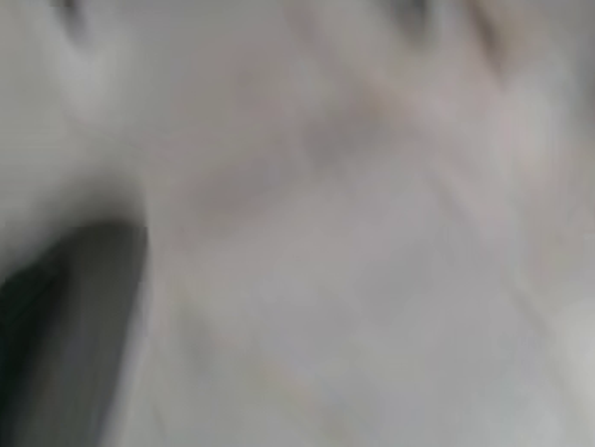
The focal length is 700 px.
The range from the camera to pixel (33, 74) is 808 mm.
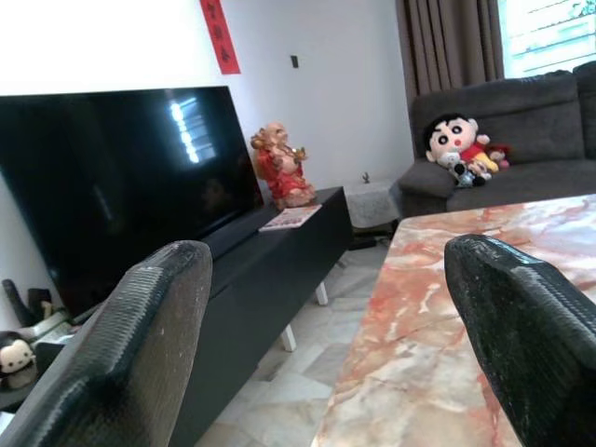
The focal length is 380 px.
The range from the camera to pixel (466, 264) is 90 mm.
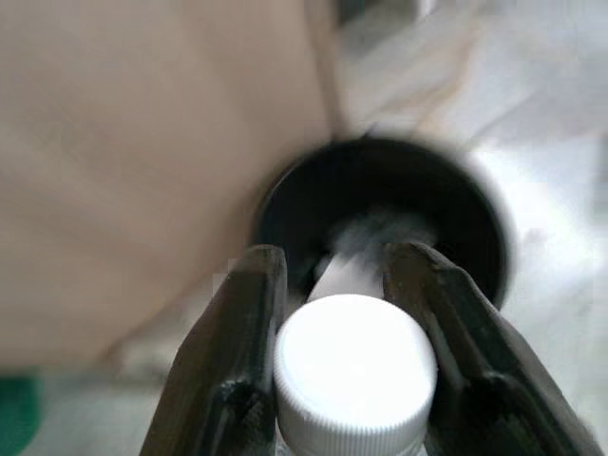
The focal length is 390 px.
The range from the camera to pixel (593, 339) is 578 mm.
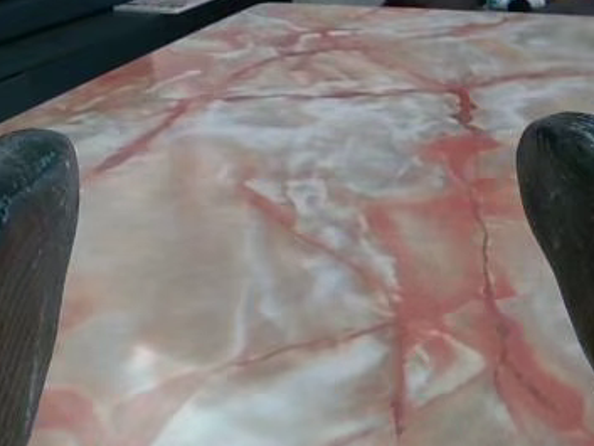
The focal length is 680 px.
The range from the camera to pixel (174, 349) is 288 mm.
